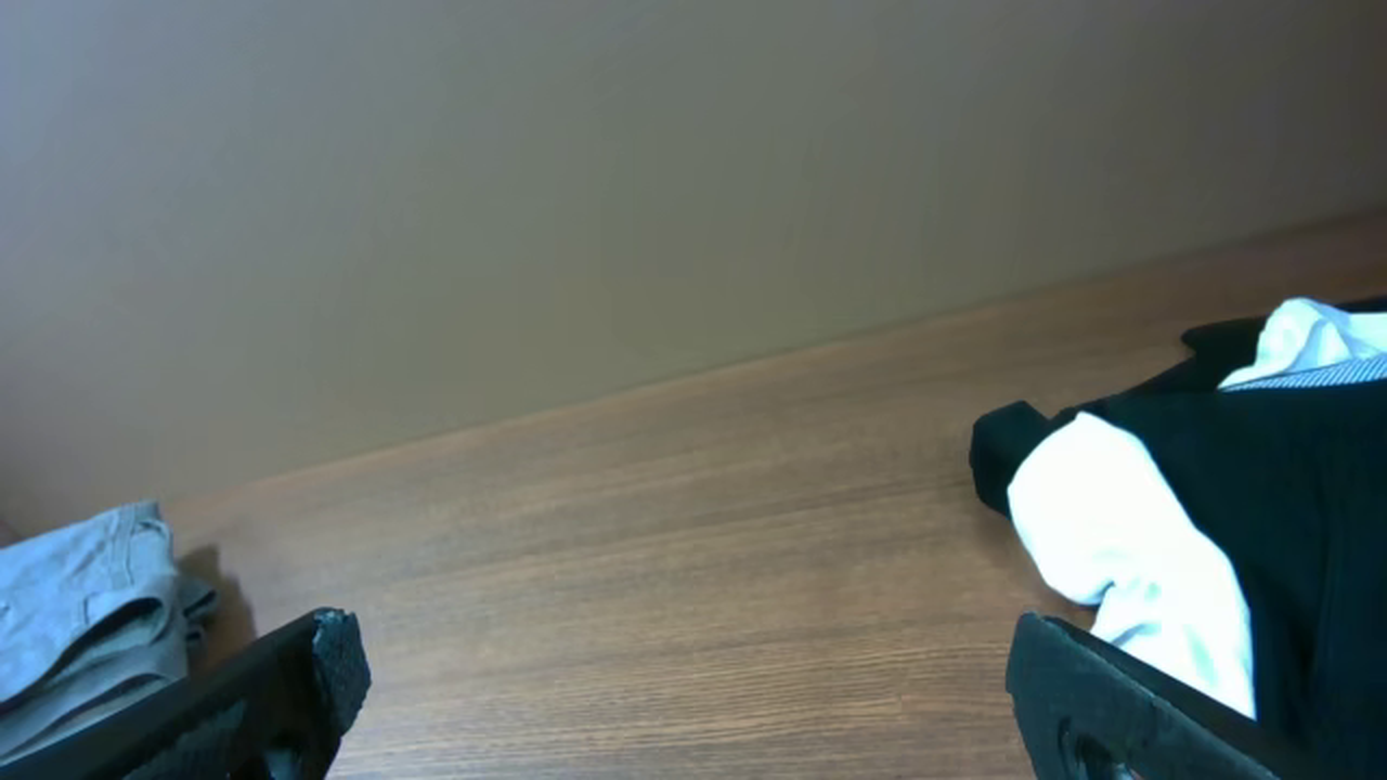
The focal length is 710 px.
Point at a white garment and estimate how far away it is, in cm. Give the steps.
Location: (1123, 555)
Opposite edges: (1096, 616), (1204, 536)
Span in the image = √((1204 - 1096)² + (616 - 536)²) = 134 px
True span ≈ 5.3 cm
Depth = focal length × true span / span in the image = 710 × 5.3 / 134 = 28.1 cm
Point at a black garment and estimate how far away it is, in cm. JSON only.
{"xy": [1268, 458], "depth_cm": 31.9}
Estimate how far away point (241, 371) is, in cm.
70.3
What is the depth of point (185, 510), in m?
0.75
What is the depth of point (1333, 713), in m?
0.22
